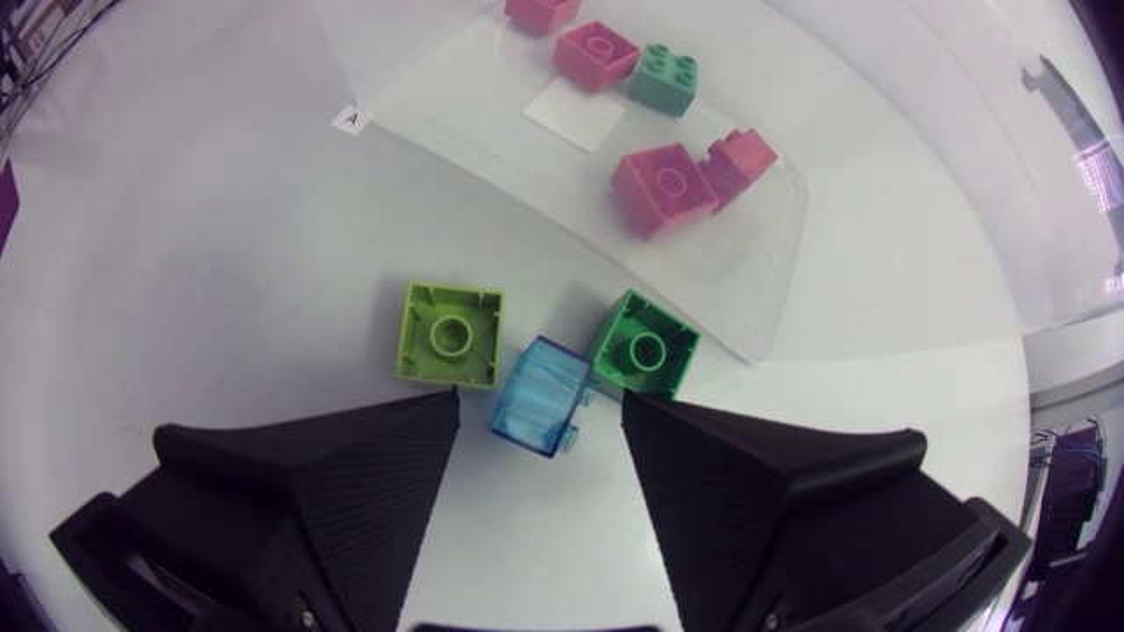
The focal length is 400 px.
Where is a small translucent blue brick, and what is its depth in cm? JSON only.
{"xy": [548, 387], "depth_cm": 11.4}
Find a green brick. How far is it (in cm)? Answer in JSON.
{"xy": [641, 350], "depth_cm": 13.7}
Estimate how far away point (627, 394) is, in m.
0.116
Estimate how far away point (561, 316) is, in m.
0.151
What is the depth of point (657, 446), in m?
0.093
